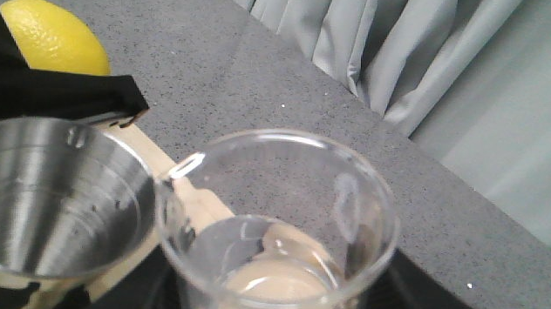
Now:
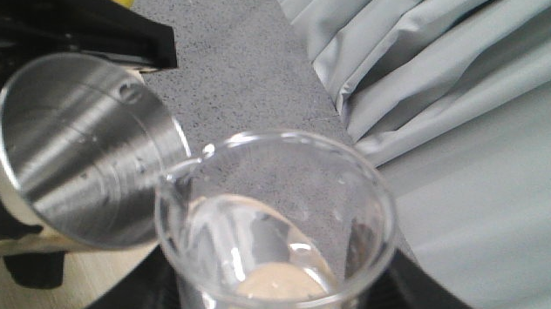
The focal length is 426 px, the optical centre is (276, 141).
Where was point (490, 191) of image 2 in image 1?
[537, 107]
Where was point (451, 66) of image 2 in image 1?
[440, 3]
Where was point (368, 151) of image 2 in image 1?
[397, 119]
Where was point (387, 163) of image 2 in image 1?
[423, 121]
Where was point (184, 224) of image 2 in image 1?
moved
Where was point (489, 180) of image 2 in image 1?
[532, 97]
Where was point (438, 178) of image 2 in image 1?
[479, 116]
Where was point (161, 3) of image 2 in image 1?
[146, 65]
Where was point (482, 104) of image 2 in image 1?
[488, 25]
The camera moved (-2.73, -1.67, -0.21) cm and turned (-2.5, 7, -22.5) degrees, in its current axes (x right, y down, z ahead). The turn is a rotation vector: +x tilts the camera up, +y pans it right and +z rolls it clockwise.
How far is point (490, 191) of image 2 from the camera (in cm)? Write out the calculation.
Match in image 1: (537, 107)
Lens distortion: small
Corrected for the turn = (537, 107) rotated by (2.5, -7, 22.5) degrees = (468, 178)
Shift in x = 468 − 490 = -22 px
Pixels from centre = 468 − 276 = 192 px
Depth = (focal length × move right − pixels from centre × move ahead) / shift = (426 × (-2.73) − 192 × (-0.21)) / (-22) = (-1162.98 − (-40.32)) / (-22) = -1122.66 / (-22) = 51.0 cm
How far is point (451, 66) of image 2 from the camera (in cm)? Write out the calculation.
Match in image 1: (440, 3)
Lens distortion: small
Corrected for the turn = (440, 3) rotated by (2.5, -7, 22.5) degrees = (427, 51)
Shift in x = 427 − 451 = -24 px
Pixels from centre = 427 − 276 = 151 px
Depth = (focal length × move right − pixels from centre × move ahead) / shift = (426 × (-2.73) − 151 × (-0.21)) / (-24) = (-1162.98 − (-31.71)) / (-24) = -1131.27 / (-24) = 47.1 cm
